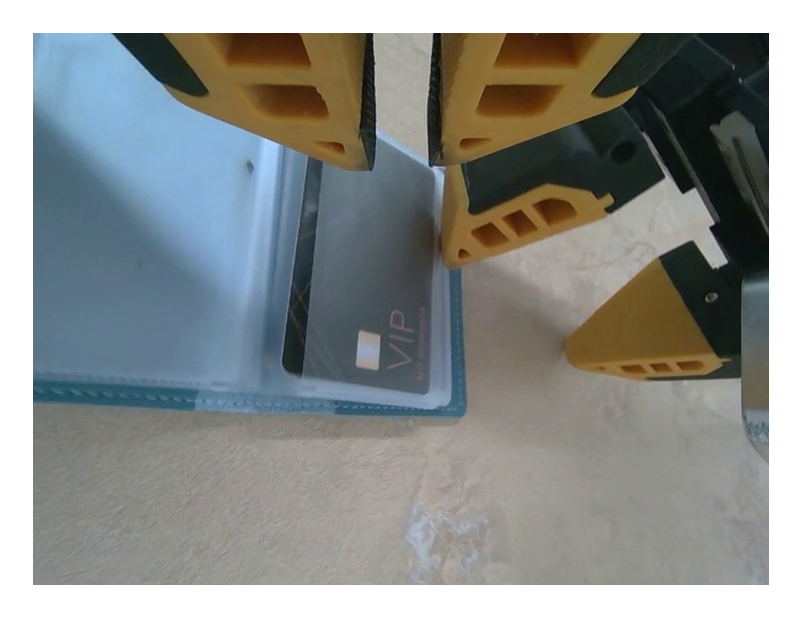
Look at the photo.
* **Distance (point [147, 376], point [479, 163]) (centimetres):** 10.4
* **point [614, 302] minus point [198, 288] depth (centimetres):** 10.5
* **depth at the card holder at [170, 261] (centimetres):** 11.3
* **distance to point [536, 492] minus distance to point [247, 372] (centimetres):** 7.5
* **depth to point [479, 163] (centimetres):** 13.2
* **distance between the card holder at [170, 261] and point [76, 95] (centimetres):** 4.4
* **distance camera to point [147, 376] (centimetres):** 10.5
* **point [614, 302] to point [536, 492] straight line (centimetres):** 9.8
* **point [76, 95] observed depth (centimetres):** 10.8
